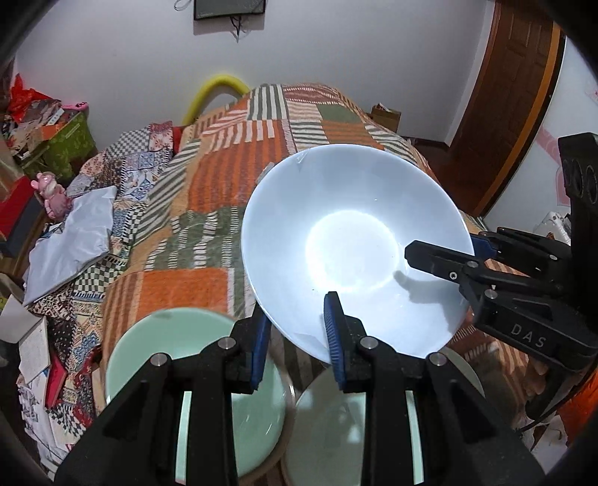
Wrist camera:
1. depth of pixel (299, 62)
About 44.8in.
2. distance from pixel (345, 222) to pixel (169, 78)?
About 59.8in.
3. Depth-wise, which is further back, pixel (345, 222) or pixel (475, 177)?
Pixel (475, 177).
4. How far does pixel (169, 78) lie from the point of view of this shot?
About 38.4in.
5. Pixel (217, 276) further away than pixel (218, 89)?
No.
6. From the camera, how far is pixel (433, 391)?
About 2.0in.
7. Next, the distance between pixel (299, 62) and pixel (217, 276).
About 58.1in.
